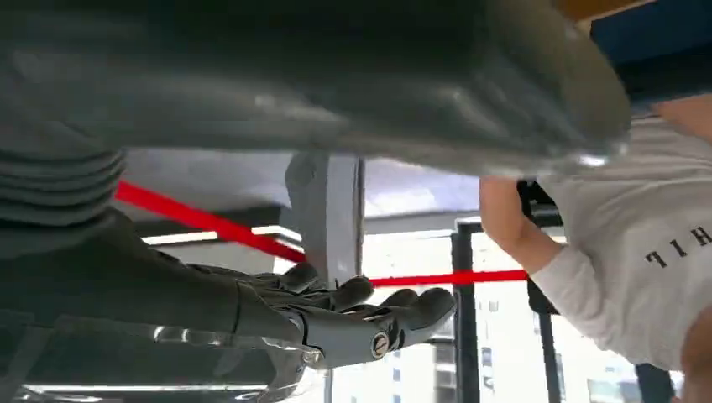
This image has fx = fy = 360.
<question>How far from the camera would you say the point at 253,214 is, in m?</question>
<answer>3.04</answer>
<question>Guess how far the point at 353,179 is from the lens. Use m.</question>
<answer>1.54</answer>
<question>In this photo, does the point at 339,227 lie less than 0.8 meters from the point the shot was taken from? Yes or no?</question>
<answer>no</answer>
